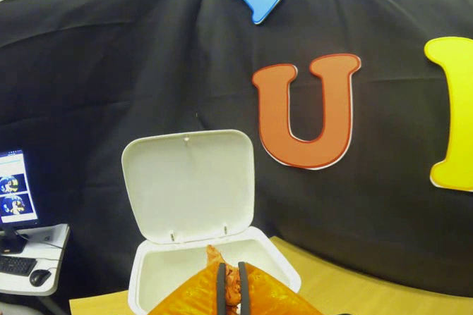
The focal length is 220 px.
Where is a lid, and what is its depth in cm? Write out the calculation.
Position in the image: (189, 169)
Edge pixels: (128, 193), (253, 180)
Span in pixels = sqrt((253 - 128)^2 + (193 - 180)^2) = 126 px
Real span ≈ 19.2 cm
Depth = focal length * real span / span in pixels = 220 * 19.2 / 126 = 33.5 cm
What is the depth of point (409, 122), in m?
0.306
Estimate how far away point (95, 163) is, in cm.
85.1
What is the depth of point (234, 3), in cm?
62.7
